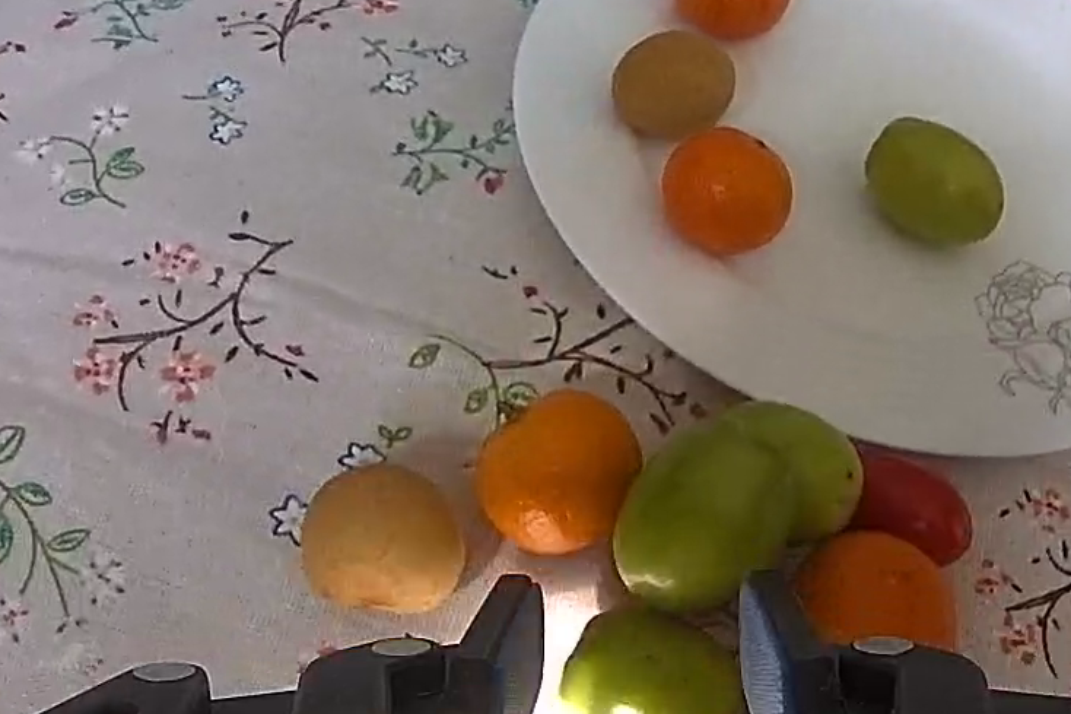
the green fruit @ [934, 181] z-depth: 10 inches
farther object (the kiwi | the yellow fruit @ [381, 538]): The kiwi
the white plate depth (from camera): 13 inches
